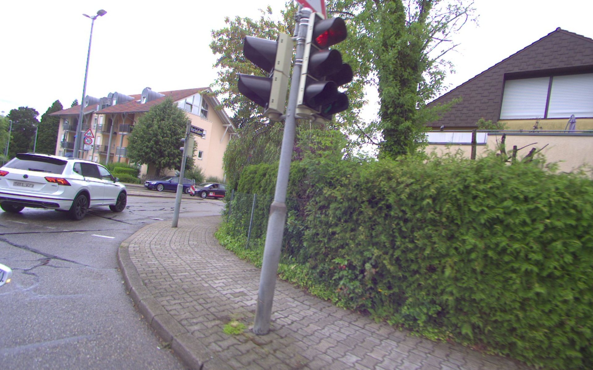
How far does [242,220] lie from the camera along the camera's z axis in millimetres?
8184

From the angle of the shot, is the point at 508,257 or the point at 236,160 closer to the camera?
the point at 508,257

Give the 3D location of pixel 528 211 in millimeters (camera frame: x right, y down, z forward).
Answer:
(2277, 168, 3003)

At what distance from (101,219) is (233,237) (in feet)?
15.7

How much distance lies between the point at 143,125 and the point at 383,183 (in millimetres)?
31641

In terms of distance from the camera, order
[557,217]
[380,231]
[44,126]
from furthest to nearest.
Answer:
[44,126] > [380,231] > [557,217]

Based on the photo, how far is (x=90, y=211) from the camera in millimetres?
10669

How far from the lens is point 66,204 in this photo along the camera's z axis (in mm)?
7866

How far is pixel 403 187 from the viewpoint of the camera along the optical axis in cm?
369

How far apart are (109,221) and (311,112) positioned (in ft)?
29.4

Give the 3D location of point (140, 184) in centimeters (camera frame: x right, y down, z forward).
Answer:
(-1501, -79, 2918)

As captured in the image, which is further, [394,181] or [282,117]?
[394,181]

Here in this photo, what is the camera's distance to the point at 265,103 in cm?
301

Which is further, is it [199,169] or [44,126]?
[44,126]

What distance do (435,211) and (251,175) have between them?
5.20 meters

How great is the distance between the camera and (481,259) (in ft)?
10.3

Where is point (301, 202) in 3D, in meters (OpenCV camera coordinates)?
(0.07, 0.17, 5.68)

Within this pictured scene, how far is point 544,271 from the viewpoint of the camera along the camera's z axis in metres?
2.96

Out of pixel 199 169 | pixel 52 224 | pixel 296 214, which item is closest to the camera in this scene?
pixel 296 214

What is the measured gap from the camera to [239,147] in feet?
36.3

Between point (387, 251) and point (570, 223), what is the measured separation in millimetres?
1747

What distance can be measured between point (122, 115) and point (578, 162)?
1738 inches

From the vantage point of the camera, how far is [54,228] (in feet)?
23.9
